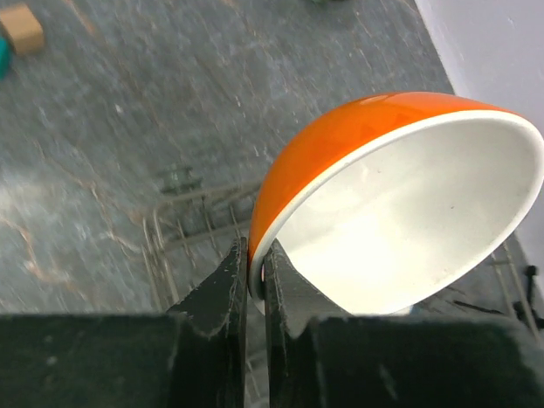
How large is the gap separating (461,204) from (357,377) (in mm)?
164

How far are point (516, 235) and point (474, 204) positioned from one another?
58.3cm

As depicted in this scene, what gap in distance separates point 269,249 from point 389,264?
0.293 ft

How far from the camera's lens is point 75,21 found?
0.36 metres

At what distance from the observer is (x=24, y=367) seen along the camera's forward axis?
31 millimetres

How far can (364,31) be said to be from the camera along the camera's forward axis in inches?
22.08

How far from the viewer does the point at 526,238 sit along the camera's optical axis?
65.9cm

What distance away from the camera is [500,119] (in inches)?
4.48

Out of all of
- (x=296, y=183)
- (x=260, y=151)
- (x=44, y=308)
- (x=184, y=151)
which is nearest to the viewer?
(x=296, y=183)

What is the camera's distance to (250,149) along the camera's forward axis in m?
0.42

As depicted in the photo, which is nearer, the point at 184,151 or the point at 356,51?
the point at 184,151

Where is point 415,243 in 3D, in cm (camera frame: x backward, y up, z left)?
(-18.9, -2.0, -7.1)

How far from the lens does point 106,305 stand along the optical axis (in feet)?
1.05

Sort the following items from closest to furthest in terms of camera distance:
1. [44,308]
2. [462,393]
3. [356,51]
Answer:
[462,393]
[44,308]
[356,51]

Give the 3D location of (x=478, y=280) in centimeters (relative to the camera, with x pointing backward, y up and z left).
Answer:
(-57.3, -11.4, -31.1)

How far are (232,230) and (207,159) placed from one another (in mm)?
79

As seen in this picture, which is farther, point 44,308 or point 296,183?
point 44,308

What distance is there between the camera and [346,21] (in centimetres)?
54.7

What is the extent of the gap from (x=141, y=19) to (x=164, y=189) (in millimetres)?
184

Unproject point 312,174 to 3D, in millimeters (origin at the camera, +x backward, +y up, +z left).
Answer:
(-109, 9, -12)

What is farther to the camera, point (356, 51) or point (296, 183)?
point (356, 51)

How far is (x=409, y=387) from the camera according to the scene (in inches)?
1.21

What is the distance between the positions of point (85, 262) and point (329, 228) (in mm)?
233
